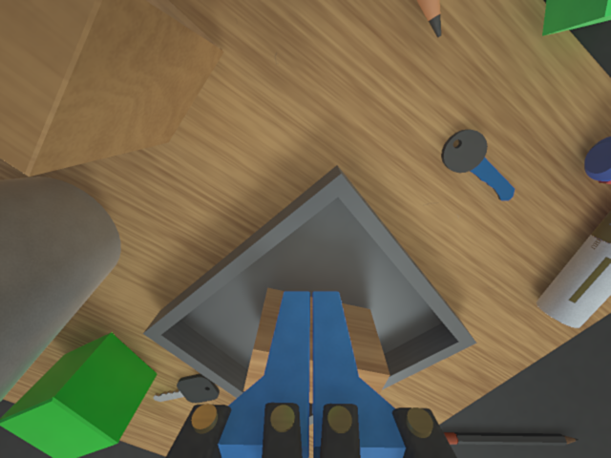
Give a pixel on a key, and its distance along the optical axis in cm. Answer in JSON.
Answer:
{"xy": [474, 161], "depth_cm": 12.6}

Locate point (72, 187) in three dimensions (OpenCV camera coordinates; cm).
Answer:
(-11.9, -2.1, 13.5)

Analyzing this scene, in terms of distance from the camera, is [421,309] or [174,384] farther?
[174,384]

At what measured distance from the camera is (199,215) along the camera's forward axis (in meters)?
0.143

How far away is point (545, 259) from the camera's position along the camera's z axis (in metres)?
0.150

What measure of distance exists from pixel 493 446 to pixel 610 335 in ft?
0.442

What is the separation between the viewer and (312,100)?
0.390ft

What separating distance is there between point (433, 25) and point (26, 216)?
17.3 cm

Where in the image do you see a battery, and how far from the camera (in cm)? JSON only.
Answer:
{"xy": [581, 281], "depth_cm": 13.8}

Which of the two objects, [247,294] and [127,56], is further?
[247,294]

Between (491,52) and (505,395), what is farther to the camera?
(505,395)

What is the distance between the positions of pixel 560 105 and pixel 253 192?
0.479 ft

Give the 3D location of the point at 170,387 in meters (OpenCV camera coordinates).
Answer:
(-0.103, 0.121, 0.203)

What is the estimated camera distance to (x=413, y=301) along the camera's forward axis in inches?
6.32

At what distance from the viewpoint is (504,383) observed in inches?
7.70

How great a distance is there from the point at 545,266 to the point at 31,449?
17.30 inches

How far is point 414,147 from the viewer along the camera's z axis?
0.127 meters

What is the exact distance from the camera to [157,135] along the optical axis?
111mm

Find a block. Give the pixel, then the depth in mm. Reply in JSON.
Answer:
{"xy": [82, 400], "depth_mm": 149}

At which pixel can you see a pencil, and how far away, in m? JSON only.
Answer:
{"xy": [508, 438], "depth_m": 0.215}

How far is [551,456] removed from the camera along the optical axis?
234mm

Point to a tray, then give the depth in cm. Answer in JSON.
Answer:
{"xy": [311, 267], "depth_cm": 15.2}
